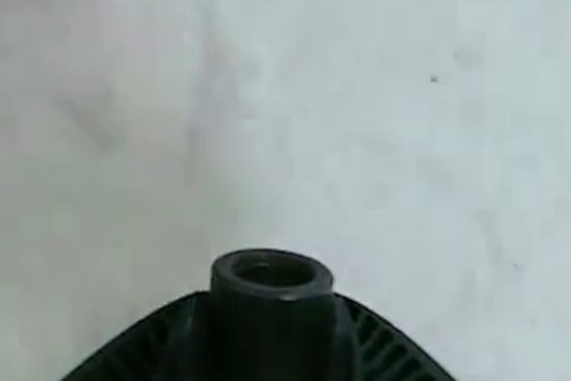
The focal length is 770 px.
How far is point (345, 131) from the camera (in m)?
0.158
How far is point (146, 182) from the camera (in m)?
0.159
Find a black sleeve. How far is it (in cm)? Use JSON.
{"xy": [266, 373], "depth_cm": 11.6}
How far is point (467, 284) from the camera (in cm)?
15.8
